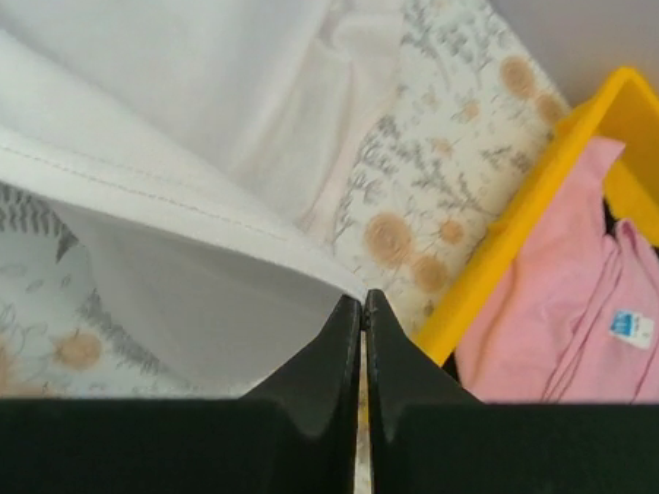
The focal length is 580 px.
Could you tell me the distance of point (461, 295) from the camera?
0.379 meters

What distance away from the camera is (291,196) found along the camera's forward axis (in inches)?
15.30

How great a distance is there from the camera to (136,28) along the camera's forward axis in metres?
0.364

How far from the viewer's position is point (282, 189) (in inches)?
15.24

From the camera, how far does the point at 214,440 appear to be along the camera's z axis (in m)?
0.034

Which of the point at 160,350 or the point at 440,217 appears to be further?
the point at 440,217

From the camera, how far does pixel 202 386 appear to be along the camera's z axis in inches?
13.37

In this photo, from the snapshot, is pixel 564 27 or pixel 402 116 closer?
pixel 402 116

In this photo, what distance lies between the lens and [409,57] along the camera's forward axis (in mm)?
446

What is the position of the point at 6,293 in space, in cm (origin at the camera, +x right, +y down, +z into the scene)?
(-17.1, 2.4, 31.6)

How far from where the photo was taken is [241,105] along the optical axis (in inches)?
15.12

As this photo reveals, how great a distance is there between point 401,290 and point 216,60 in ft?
0.661

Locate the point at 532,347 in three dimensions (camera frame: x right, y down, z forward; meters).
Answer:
(0.143, 0.071, 0.398)

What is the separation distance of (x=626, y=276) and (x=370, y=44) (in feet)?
0.862

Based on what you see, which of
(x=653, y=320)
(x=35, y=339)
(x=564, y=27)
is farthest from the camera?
(x=564, y=27)

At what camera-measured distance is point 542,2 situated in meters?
0.481

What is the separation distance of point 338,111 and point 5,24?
20.9 centimetres

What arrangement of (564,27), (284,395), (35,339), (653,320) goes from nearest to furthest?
(284,395), (35,339), (653,320), (564,27)

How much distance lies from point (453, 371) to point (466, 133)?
0.189 metres

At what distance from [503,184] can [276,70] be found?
0.204m

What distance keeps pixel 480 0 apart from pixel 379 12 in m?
0.108

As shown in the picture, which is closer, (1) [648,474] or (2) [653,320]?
(1) [648,474]

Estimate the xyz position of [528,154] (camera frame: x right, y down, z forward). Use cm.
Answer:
(17.1, -8.0, 48.1)
